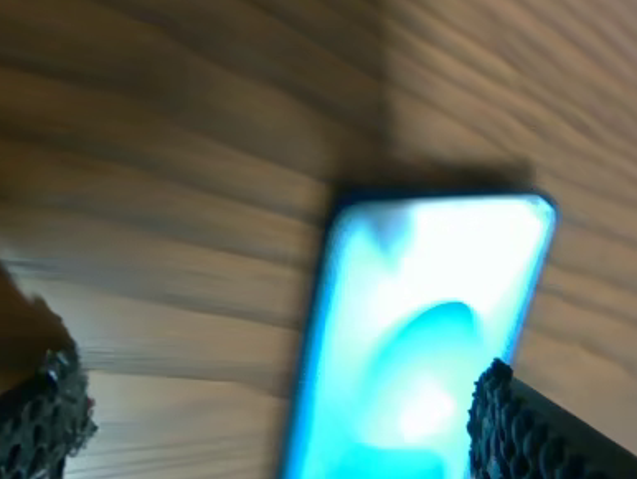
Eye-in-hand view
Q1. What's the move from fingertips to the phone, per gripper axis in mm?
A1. The fingertips will meet the phone after a gripper-frame move of 38 millimeters right, 6 millimeters up and 38 millimeters forward.

